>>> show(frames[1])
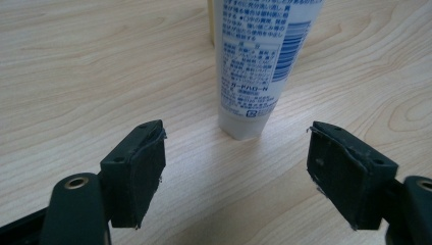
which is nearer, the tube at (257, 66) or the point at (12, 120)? Of the tube at (257, 66) and the point at (12, 120), the shallower in depth is the tube at (257, 66).
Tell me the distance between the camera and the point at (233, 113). The point at (233, 113) is at a depth of 0.140 m.
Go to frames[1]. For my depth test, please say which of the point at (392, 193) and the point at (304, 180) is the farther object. Between the point at (304, 180) and the point at (392, 193), the one that lies farther from the camera is the point at (304, 180).
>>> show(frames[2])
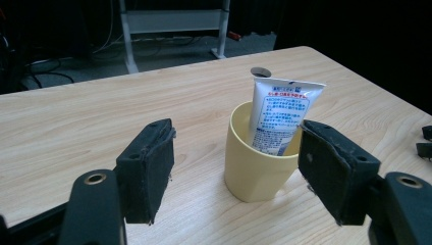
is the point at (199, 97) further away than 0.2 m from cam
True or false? True
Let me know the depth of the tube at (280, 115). The range from the camera to the tube at (280, 115) is 0.202 m.
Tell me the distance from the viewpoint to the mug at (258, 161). Relative to the camera, the mug at (258, 161) sits at a depth of 0.208 m.
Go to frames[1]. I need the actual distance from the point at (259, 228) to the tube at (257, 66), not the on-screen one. The straight-line distance between the point at (259, 228) and the tube at (257, 66) is 0.092 m.
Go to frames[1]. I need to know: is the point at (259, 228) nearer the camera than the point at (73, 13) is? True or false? True
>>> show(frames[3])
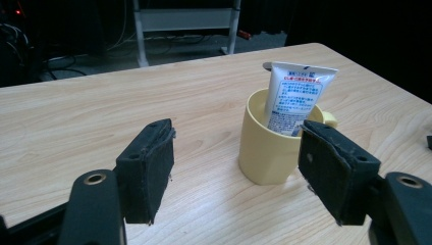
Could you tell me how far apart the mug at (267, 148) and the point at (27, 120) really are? Between the mug at (267, 148) and the point at (27, 120), the distance is 0.348 m.
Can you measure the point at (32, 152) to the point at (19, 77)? Straight-line distance, the point at (32, 152) to the point at (19, 77): 1.266 m.
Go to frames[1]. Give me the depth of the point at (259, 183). The depth of the point at (259, 183) is 0.146 m.
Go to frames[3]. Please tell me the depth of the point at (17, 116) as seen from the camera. In camera coordinates, the point at (17, 116) has a depth of 0.328 m.
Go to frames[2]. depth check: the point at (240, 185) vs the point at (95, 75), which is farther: For the point at (240, 185) versus the point at (95, 75), the deeper object is the point at (95, 75).
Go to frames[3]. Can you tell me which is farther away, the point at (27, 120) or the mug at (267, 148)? In terms of distance to the camera, between the point at (27, 120) and the mug at (267, 148) the larger belongs to the point at (27, 120).
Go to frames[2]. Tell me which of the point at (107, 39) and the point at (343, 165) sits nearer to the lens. Looking at the point at (107, 39) and the point at (343, 165), the camera sits closer to the point at (343, 165).
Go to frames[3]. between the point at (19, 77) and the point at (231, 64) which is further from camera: As for the point at (19, 77) and the point at (231, 64), the farther away is the point at (19, 77).
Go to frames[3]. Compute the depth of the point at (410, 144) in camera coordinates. The image puts the point at (410, 144) at a depth of 0.376 m.
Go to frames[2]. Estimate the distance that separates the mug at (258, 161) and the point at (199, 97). The distance from the mug at (258, 161) to the point at (199, 97) is 0.235 m.
